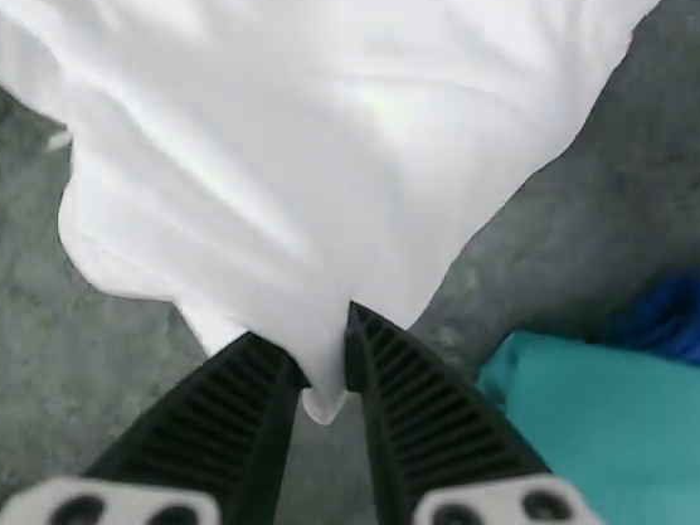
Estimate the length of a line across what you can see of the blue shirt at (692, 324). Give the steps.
True span ≈ 3.3 cm
Edge pixels: (688, 363), (698, 274)
Apparent span = sqrt((698 - 688)^2 + (363 - 274)^2) = 90 px
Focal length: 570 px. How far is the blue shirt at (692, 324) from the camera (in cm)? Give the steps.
Depth = focal length * true span / apparent span = 570 * 3.3 / 90 = 20.9 cm
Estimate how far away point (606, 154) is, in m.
0.226
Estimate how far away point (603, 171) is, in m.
0.228
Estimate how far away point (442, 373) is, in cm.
10.6
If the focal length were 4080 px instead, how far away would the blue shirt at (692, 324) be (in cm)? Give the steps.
Depth = focal length * true span / apparent span = 4080 * 3.3 / 90 = 149.6 cm
